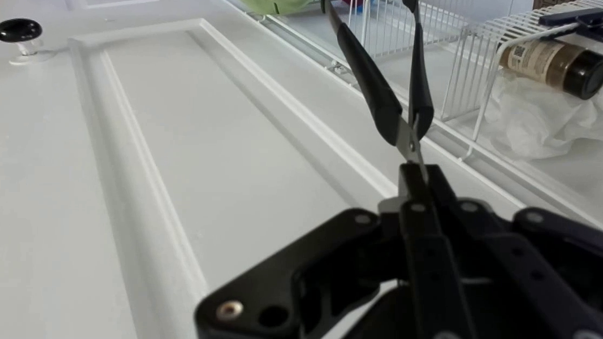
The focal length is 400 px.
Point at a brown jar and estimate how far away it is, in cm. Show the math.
Location: (561, 65)
Edge pixels: (547, 84), (563, 43)
Apparent size = sqrt((563 - 547)**2 + (84 - 43)**2) = 44 px
Real size ~ 4.1 cm
Distance = focal length * real size / apparent size = 400 * 4.1 / 44 = 37.3 cm
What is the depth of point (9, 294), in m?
0.271
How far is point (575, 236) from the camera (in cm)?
11.0
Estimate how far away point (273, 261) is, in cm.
10.1
